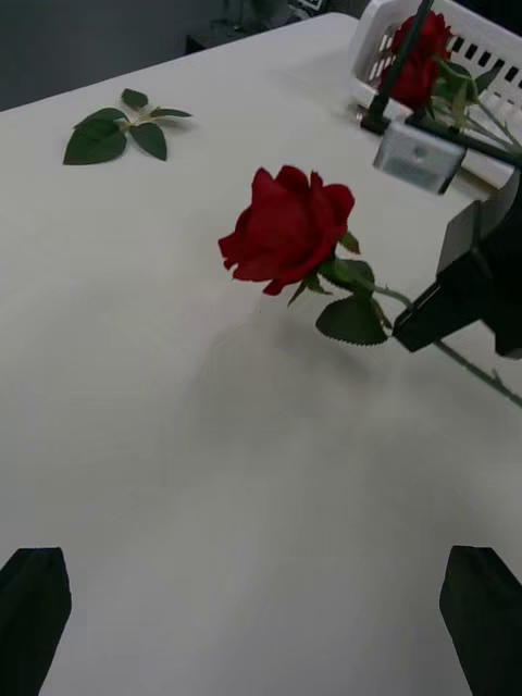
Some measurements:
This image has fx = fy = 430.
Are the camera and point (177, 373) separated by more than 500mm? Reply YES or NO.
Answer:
NO.
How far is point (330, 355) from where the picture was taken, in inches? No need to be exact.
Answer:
About 14in.
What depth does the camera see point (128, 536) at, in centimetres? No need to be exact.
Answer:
About 24cm.
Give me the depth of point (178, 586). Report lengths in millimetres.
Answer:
About 228mm.
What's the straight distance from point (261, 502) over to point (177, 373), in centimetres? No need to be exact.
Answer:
About 10cm.
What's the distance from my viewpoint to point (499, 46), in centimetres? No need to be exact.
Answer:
About 67cm.
